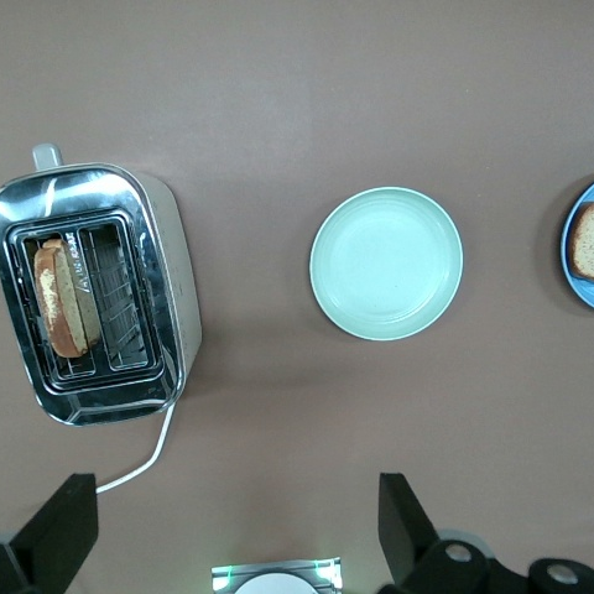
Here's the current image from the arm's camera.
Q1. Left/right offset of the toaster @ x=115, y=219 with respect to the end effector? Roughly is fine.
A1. 13 cm left

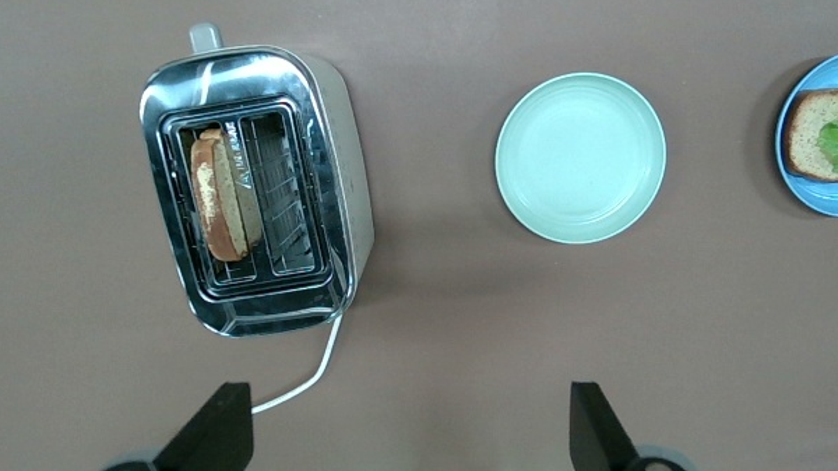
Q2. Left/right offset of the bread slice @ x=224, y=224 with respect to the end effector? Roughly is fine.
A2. 16 cm left

